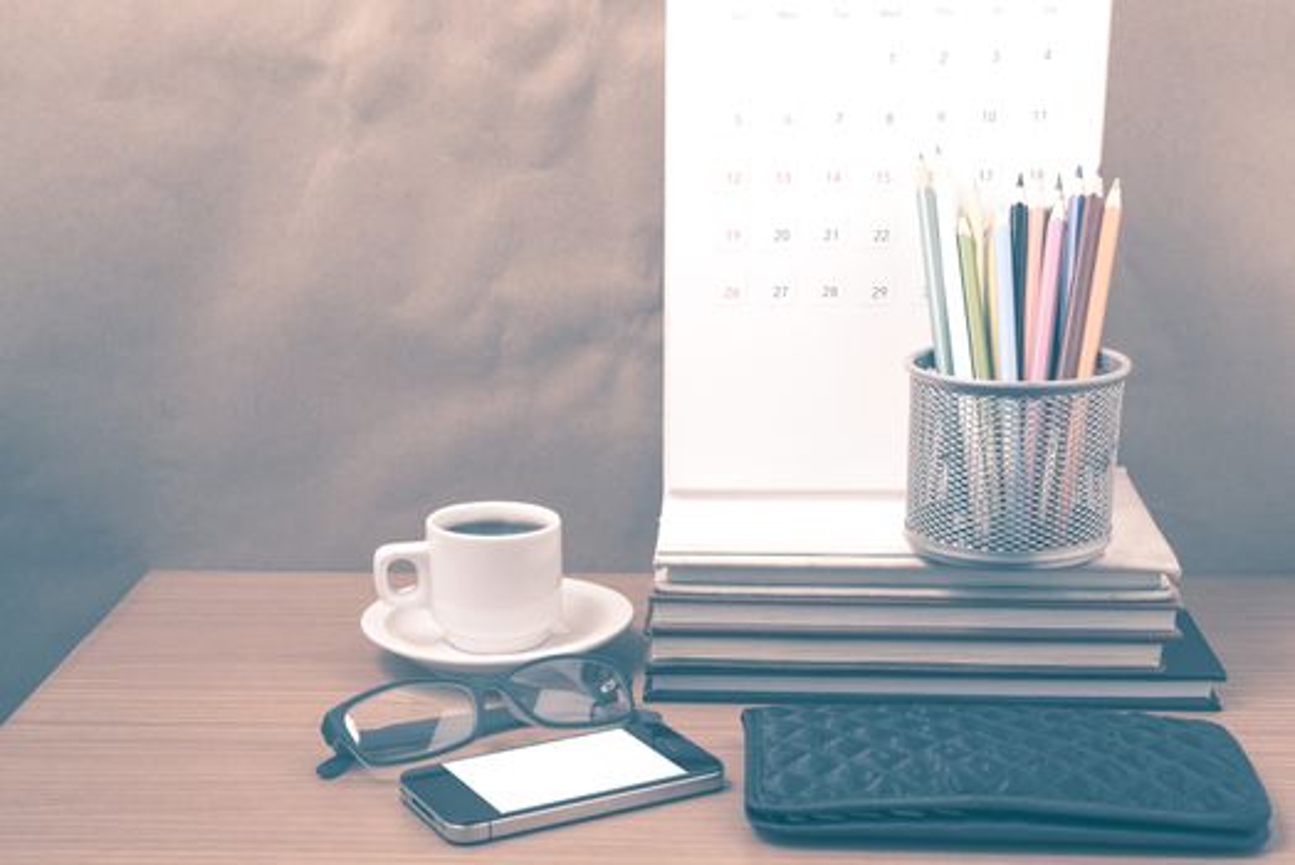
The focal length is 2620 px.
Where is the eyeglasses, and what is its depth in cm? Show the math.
Location: (470, 710)
Edge pixels: (324, 737), (628, 680)
Size in pixels = √((628 − 324)² + (737 − 680)²) = 309 px
Actual size ≈ 12.3 cm
Distance = focal length × actual size / size in pixels = 2620 × 12.3 / 309 = 104.3 cm
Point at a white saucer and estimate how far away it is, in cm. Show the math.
Location: (569, 636)
Edge pixels: (369, 638), (633, 616)
Size in pixels = √((633 − 369)² + (638 − 616)²) = 265 px
Actual size ≈ 11.4 cm
Distance = focal length × actual size / size in pixels = 2620 × 11.4 / 265 = 112.7 cm
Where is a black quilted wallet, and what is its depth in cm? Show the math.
Location: (999, 777)
Edge pixels: (747, 767), (1266, 797)
Size in pixels = √((1266 − 747)² + (797 − 767)²) = 520 px
Actual size ≈ 19.0 cm
Distance = focal length × actual size / size in pixels = 2620 × 19.0 / 520 = 95.7 cm
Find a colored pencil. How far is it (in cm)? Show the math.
Location: (952, 273)
Edge pixels: (937, 166), (962, 376)
Size in pixels = √((962 − 937)² + (376 − 166)²) = 211 px
Actual size ≈ 8.4 cm
Distance = focal length × actual size / size in pixels = 2620 × 8.4 / 211 = 104.3 cm
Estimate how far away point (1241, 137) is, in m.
1.168
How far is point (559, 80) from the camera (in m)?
1.171
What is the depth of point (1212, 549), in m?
1.223
